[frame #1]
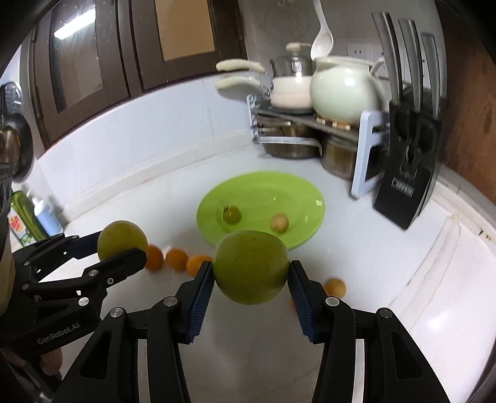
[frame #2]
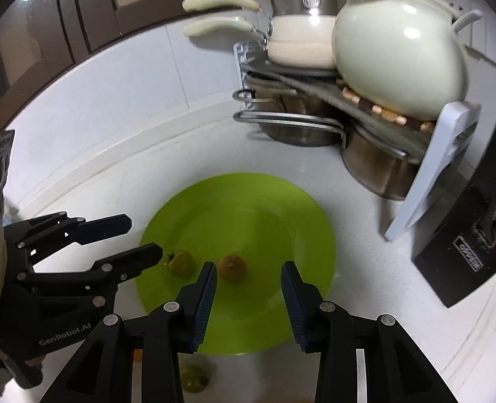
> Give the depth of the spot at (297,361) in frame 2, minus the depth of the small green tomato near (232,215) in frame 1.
-16.0 cm
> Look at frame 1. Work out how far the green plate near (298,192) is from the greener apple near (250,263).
about 27.4 cm
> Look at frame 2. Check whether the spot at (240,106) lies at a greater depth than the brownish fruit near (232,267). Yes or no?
yes
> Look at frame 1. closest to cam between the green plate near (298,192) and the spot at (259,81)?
the green plate near (298,192)
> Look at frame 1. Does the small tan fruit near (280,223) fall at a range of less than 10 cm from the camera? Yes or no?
no
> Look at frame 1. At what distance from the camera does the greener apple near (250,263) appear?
about 9.7 cm
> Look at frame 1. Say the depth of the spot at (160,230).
about 33.2 cm
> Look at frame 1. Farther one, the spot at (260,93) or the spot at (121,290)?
the spot at (260,93)
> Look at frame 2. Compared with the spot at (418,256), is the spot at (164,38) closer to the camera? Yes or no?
no
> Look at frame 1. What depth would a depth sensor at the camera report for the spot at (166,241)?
about 30.7 cm
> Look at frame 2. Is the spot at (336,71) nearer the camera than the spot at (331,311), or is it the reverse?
the spot at (331,311)
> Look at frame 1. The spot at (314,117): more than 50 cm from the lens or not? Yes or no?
no
